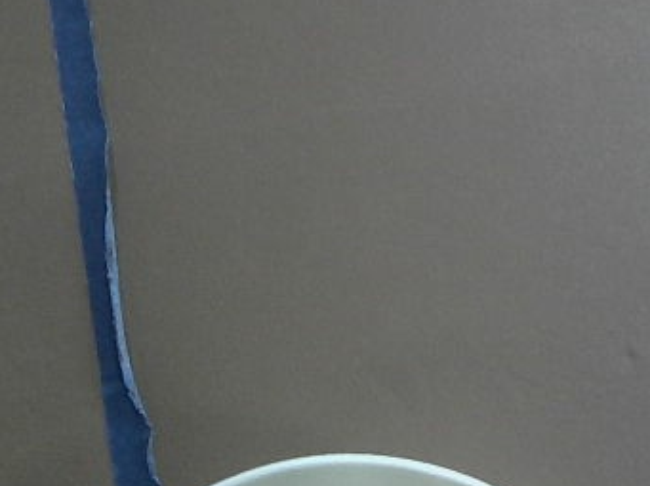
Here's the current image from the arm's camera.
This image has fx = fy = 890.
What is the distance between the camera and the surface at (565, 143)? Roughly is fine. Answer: 24 centimetres.
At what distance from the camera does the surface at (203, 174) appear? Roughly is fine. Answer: 23 centimetres.
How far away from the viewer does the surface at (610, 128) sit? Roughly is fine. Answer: 24 centimetres.
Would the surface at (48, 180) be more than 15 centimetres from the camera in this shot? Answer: Yep.
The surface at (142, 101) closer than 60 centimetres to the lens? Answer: Yep.
